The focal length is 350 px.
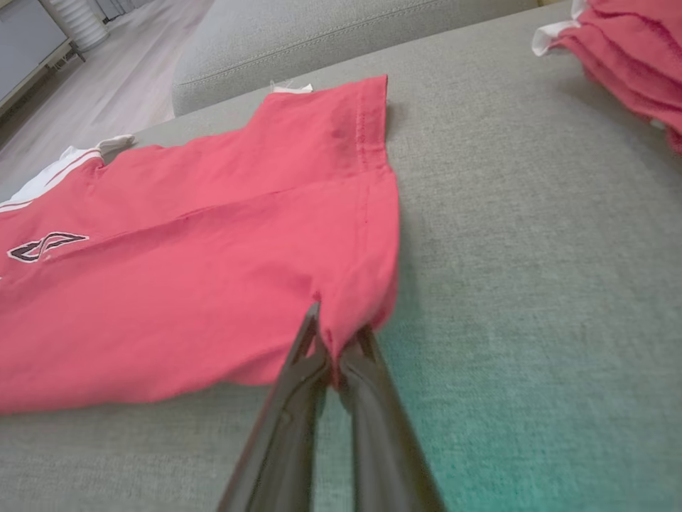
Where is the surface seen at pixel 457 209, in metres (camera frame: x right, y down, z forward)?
(0.054, -0.021, 0.165)

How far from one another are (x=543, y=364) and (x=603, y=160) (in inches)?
4.07

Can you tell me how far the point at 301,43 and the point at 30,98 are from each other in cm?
291.2

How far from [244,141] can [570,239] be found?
7.71 inches

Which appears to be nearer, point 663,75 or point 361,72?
point 663,75

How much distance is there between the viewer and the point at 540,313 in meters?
0.128

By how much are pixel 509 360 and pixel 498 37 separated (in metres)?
0.255

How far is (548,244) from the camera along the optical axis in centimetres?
14.3

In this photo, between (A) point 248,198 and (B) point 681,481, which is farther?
(A) point 248,198

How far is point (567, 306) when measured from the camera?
4.98 inches

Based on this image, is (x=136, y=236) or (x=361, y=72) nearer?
(x=136, y=236)

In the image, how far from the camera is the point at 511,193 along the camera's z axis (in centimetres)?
16.3

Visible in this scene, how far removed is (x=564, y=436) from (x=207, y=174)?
0.751 ft

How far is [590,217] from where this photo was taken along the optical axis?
14.5 cm

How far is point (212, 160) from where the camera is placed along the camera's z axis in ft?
0.789

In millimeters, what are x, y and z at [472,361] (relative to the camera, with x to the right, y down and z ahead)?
(47, 38, 124)

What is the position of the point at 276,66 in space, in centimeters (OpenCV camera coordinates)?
(-9.1, -26.5, 50.6)

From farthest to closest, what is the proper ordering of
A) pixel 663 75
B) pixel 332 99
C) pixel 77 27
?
pixel 77 27, pixel 332 99, pixel 663 75

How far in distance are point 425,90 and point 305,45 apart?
1.071ft

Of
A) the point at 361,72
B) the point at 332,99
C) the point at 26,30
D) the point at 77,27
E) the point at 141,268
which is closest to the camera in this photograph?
the point at 141,268

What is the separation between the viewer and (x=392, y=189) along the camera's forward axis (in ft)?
0.553

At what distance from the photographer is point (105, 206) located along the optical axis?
0.245 m

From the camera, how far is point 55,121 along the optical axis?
1.851 meters
